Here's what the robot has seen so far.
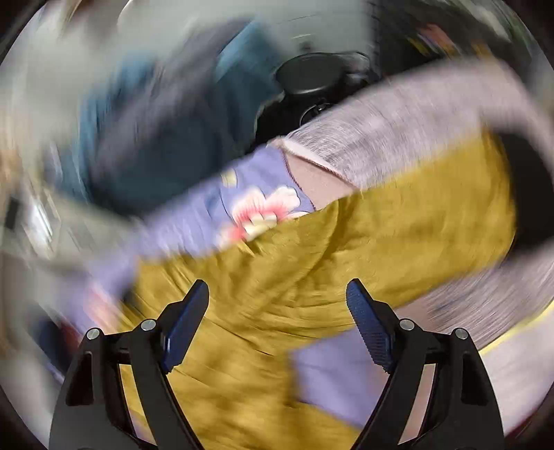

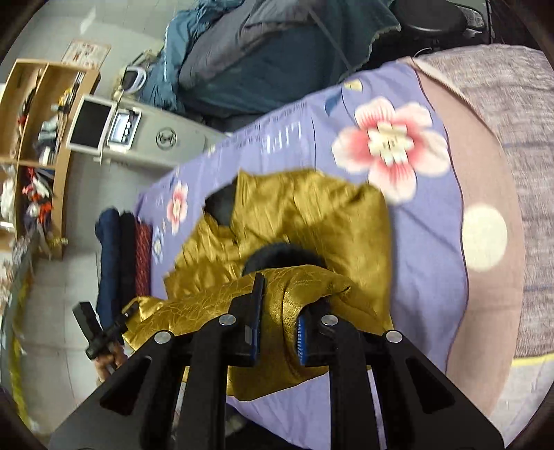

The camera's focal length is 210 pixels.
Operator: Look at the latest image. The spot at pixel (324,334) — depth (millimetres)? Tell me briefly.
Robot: Approximately 71 mm.
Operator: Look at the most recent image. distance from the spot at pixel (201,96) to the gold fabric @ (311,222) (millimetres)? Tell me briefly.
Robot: About 1457 mm.
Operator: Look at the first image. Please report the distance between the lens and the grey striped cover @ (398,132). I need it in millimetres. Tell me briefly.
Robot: The depth is 225 mm.
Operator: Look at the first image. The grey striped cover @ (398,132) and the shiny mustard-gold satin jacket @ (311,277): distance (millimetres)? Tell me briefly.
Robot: approx 220 mm
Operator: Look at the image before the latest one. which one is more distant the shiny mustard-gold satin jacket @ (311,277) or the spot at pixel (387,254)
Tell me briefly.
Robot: My answer is the shiny mustard-gold satin jacket @ (311,277).
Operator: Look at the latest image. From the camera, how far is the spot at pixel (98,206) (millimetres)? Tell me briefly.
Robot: Depth: 1336 mm.
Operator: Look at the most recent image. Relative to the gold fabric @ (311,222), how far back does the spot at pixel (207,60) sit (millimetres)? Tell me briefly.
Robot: Around 519 mm, I think.
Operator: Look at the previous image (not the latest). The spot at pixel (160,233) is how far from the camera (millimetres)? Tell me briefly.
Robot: Estimated at 454 mm.
